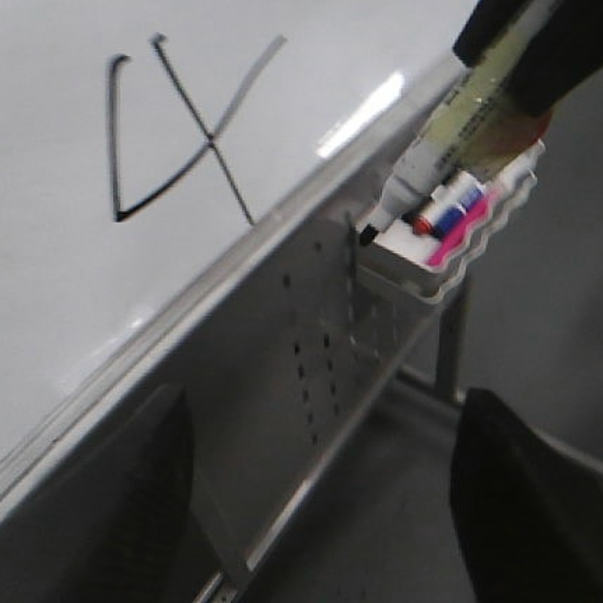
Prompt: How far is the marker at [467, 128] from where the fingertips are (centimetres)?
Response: 12.4 centimetres, roughly.

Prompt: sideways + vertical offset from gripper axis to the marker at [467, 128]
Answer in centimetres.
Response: Shift 4.5 centimetres right and 3.0 centimetres up.

